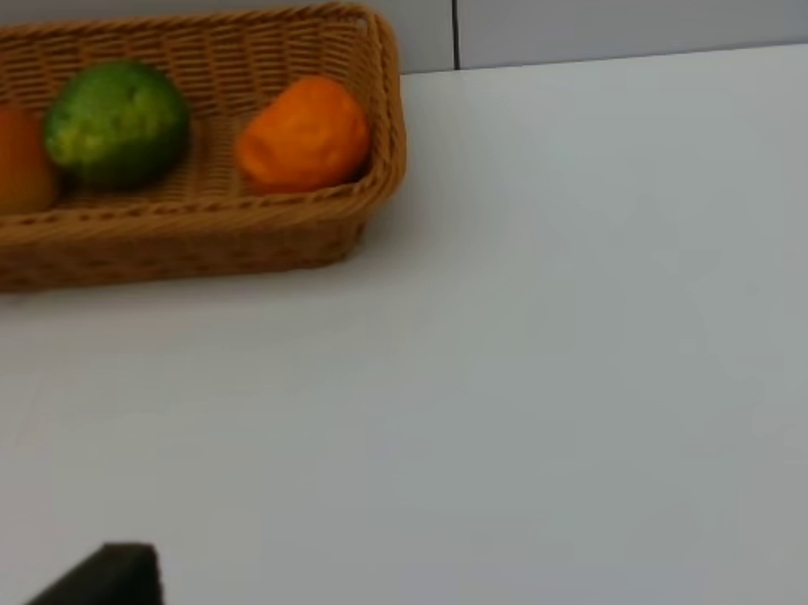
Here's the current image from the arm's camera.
The distance between the lens and the tan basket is 48.6 cm.
The orange at column 304, row 144 and the tan basket at column 193, row 225 sit about 7.3 cm from each other.
Side to side, the width of the orange at column 304, row 144 is about 7.2 cm.
